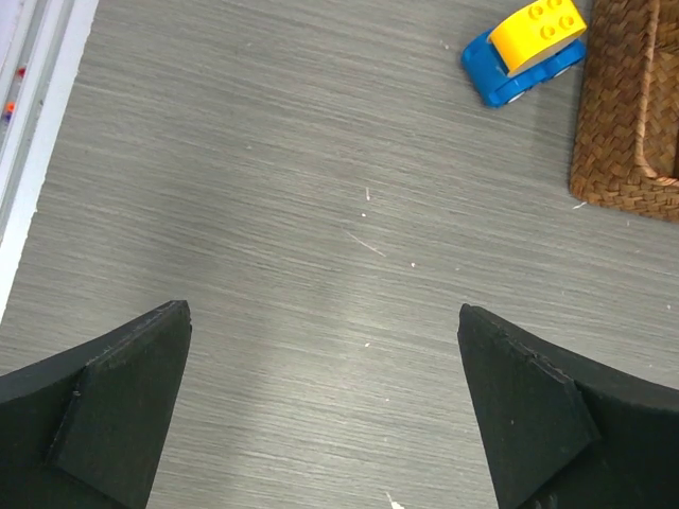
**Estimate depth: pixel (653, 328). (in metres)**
~0.389m

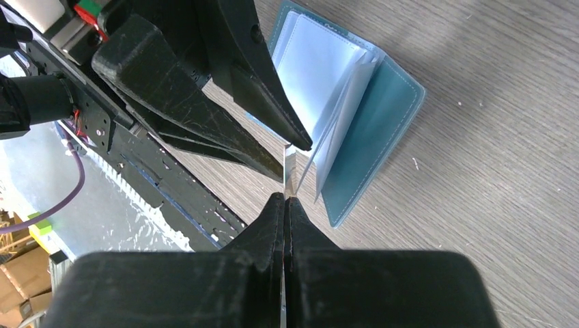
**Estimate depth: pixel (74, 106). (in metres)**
~0.415m

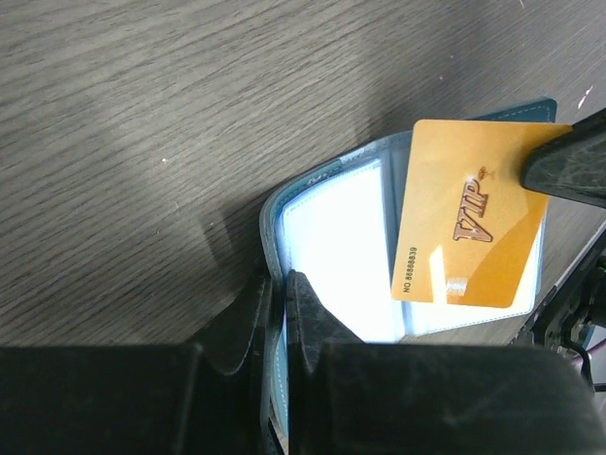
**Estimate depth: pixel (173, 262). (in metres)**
~0.128m

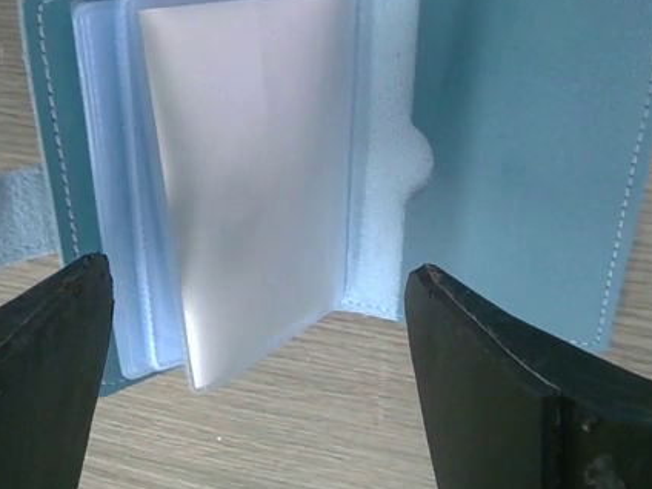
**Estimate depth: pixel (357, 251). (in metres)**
~0.205m

